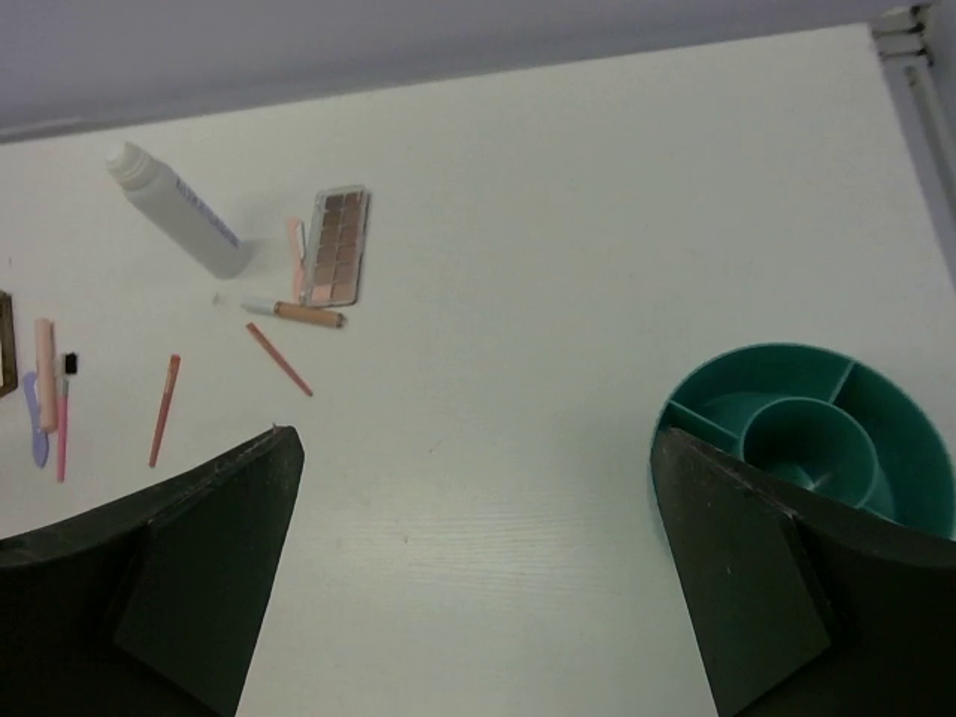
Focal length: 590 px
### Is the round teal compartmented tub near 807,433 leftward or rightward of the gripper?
Right

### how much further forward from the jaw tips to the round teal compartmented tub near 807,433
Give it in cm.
10.0 centimeters

